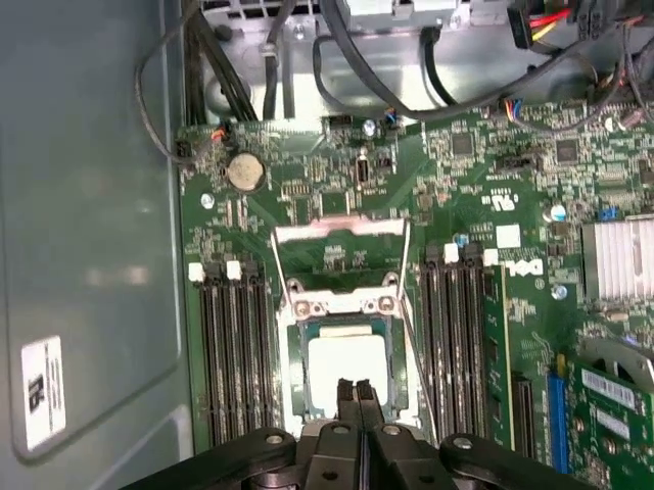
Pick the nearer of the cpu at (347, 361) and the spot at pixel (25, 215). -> Closer: the spot at pixel (25, 215)
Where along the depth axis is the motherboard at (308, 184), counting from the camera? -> 23.3 cm.
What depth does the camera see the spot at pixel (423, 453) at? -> It's 10.1 cm away.
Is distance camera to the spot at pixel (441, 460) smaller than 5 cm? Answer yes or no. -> No.
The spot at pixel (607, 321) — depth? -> Around 22.7 cm.
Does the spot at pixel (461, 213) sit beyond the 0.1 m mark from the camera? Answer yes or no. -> Yes.
